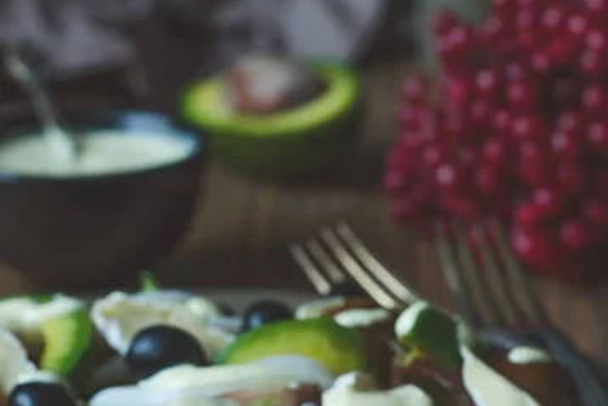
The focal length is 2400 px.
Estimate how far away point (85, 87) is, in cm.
114.6
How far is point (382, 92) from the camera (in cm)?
119.0
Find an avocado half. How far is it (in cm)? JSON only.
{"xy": [282, 128], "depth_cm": 100.1}
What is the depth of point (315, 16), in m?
1.25
